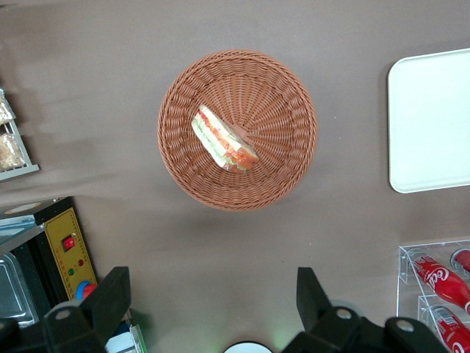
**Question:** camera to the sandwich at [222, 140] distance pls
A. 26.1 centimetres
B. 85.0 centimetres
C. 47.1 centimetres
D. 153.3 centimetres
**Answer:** C

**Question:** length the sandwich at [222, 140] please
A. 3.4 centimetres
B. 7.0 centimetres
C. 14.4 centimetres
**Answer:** C

